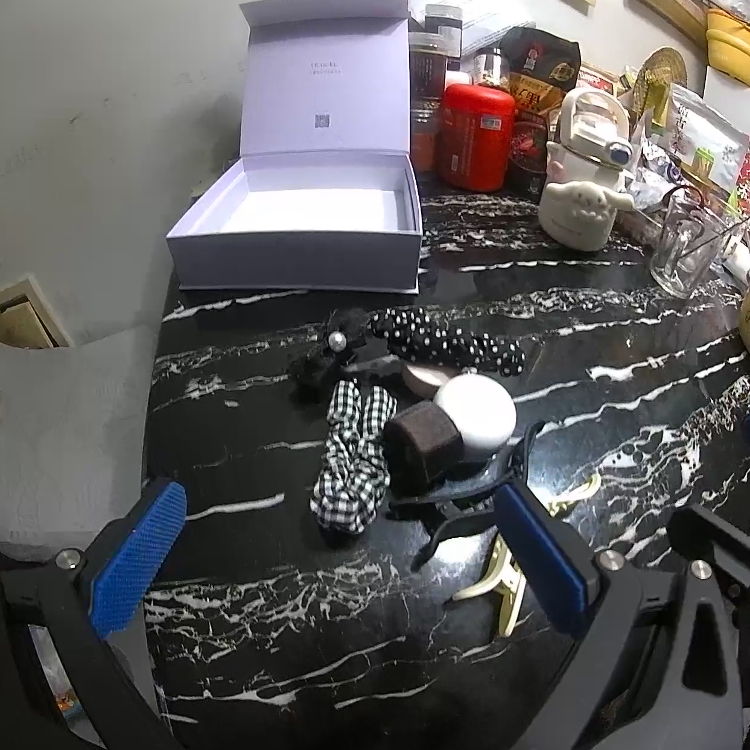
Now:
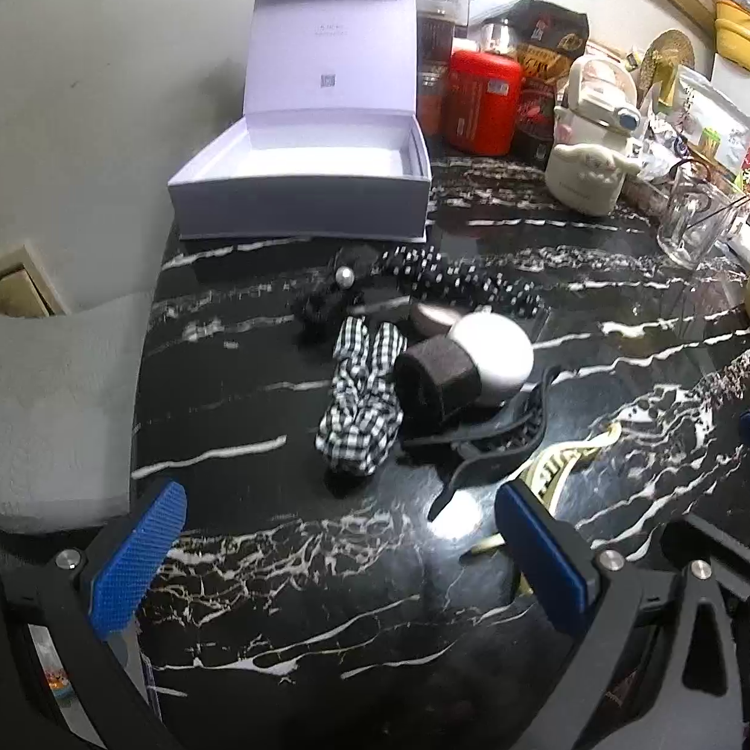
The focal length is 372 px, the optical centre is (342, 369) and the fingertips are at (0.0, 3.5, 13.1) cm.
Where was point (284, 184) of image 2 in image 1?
[279, 239]
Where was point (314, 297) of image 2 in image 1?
[308, 361]
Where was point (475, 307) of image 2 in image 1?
[462, 368]
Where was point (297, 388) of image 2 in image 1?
[294, 447]
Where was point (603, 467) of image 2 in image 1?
[584, 515]
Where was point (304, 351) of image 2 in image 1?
[300, 409]
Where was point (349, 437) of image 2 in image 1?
[340, 503]
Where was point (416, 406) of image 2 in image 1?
[403, 465]
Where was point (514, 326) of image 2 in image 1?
[498, 386]
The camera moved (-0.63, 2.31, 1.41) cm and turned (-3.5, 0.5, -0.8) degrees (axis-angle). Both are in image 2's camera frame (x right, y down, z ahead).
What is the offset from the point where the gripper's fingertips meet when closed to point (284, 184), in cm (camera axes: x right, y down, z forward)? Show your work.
Same point in image 1: (279, 239)
Lens distortion: too large to triangulate
Depth by eye: about 26.4 cm
Right of the camera: about -4.6 cm
Down from the camera: about -14.5 cm
Offset = (right, down, depth) - fingertips = (-4.6, -14.5, 26.4) - (0.0, 3.5, 13.1) = (-4.6, -18.0, 13.3) cm
Between the fingers? no
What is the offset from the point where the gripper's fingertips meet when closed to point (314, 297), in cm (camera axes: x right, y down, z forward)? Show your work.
Same point in image 1: (308, 361)
Lens distortion: small
Corrected for the turn = (308, 361) rotated by (3.5, -0.5, 0.8) degrees = (305, 338)
Shift in y = 338 - 297 = 41 px
Pixels from centre = 338 - 369 = -31 px
Depth = (focal length * move down - pixels from centre * move ahead) / shift = (372 * 2.31 - (-31) * 1.41) / 41 = (859.32 - (-43.71)) / 41 = 903.03 / 41 = 22.0 cm
Right of the camera = (x - centre x) * depth / focal length = (314 - 342) * 22.0 / 372 = -1.7 cm
Down from the camera = (y - centre y) * depth / focal length = (297 - 369) * 22.0 / 372 = -4.3 cm
Offset = (right, down, depth) - fingertips = (-1.7, -4.3, 22.0) - (0.0, 3.5, 13.1) = (-1.7, -7.8, 8.9) cm
Between the fingers? no
